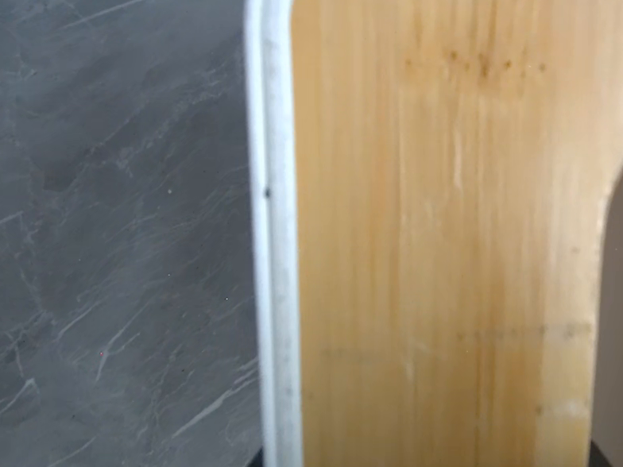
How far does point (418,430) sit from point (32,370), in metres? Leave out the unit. 0.241
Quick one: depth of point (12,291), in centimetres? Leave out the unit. 27.3
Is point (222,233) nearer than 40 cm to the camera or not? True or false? true
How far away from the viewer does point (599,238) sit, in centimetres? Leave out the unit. 6.6
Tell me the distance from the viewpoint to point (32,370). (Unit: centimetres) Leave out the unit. 27.7
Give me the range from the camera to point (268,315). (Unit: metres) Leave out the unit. 0.076
